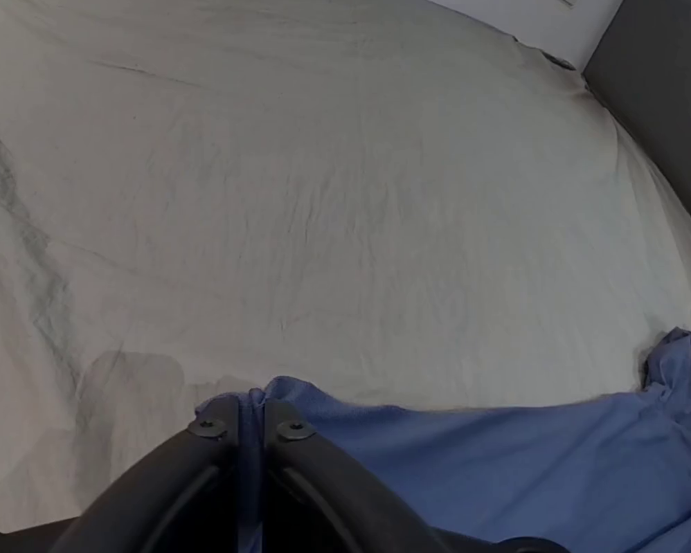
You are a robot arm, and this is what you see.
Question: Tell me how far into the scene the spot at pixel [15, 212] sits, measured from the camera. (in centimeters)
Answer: Approx. 19.3 cm.

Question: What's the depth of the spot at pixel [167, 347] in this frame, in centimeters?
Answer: Approx. 19.8 cm.

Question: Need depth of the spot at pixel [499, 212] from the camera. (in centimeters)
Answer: Approx. 39.5 cm.

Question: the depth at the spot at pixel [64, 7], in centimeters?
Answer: Approx. 34.8 cm.

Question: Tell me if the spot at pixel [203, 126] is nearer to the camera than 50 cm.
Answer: Yes.

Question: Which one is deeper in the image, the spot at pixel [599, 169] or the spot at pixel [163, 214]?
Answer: The spot at pixel [599, 169].

